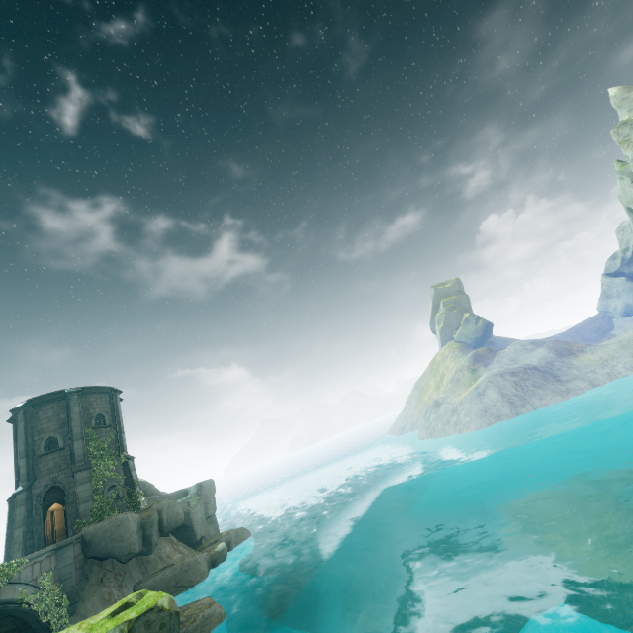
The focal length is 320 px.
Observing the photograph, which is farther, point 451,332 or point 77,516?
point 451,332

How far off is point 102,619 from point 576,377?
134ft

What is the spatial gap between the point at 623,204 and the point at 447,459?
46.8 m

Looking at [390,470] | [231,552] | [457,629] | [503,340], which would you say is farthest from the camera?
[503,340]

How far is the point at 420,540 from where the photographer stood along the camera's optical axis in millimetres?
26547

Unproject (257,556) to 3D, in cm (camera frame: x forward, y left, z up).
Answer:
(4712, 876, -3571)

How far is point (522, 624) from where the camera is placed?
15.0 meters

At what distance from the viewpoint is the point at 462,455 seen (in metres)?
30.7

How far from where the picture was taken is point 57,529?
23828mm

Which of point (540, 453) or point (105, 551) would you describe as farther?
point (540, 453)

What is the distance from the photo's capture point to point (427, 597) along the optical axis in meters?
23.0

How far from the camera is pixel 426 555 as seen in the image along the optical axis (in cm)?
2536

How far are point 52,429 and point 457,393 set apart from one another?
136 feet

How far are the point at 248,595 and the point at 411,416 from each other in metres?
46.5

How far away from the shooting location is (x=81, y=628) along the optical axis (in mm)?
8531

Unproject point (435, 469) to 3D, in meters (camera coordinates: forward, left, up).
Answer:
(34.53, -13.00, -16.67)

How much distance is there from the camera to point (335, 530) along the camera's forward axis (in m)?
36.1

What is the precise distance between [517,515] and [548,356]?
71.7 feet

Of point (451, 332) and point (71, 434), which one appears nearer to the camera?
point (71, 434)

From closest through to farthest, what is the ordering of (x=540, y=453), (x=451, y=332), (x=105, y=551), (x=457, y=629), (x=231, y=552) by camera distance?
(x=457, y=629)
(x=105, y=551)
(x=231, y=552)
(x=540, y=453)
(x=451, y=332)

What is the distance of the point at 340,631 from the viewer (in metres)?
23.4

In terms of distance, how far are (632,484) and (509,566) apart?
9036 mm

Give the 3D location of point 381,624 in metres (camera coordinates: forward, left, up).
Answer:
(19.56, -4.00, -19.04)
